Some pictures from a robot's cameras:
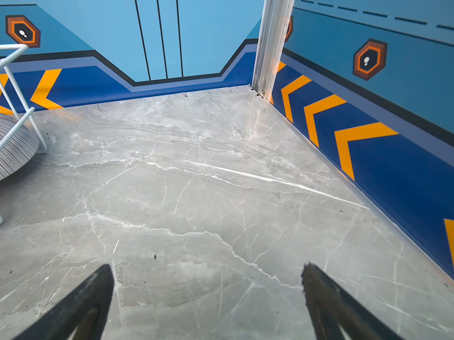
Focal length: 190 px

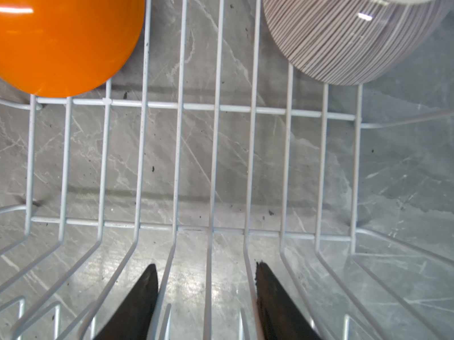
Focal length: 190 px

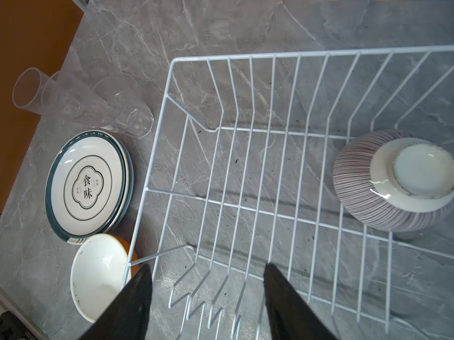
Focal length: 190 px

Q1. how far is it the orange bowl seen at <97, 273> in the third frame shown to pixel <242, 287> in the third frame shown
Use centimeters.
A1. 25 cm.

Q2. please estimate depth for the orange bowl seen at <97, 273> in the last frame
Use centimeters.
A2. 32 cm.

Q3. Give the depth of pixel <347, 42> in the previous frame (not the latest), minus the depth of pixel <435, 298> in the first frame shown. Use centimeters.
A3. -7 cm.

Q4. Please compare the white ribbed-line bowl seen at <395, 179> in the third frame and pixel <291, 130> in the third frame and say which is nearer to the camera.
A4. The white ribbed-line bowl seen at <395, 179> in the third frame.

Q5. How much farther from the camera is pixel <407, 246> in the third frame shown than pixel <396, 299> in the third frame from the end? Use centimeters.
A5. 8 cm.

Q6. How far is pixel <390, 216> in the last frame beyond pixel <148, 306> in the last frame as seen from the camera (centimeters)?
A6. 13 cm.

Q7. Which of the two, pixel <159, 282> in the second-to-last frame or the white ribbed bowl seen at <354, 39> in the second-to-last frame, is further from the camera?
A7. Pixel <159, 282> in the second-to-last frame.

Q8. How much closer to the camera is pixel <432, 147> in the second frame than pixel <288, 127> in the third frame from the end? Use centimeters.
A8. 16 cm.

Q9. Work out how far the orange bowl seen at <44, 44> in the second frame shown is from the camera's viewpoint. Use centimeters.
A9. 8 cm.

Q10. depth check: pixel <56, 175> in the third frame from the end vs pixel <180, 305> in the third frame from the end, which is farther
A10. Pixel <56, 175> in the third frame from the end.

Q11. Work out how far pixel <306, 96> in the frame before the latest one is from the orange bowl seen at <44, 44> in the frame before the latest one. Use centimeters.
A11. 17 cm.

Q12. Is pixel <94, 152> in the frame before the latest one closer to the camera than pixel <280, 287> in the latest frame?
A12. No.

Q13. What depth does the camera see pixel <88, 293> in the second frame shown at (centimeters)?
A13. 15 cm.

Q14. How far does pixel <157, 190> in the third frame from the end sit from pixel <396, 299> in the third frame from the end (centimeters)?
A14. 24 cm.

